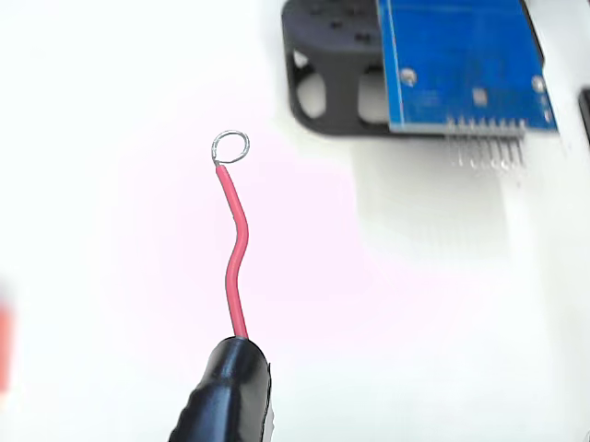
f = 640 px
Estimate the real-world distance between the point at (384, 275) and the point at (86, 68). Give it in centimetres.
about 26 centimetres
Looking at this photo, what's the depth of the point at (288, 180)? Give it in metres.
about 0.37 metres
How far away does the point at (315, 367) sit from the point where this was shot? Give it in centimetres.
about 32 centimetres
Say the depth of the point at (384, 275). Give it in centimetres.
about 34 centimetres
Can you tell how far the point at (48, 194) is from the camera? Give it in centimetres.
about 38 centimetres
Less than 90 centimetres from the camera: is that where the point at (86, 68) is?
yes
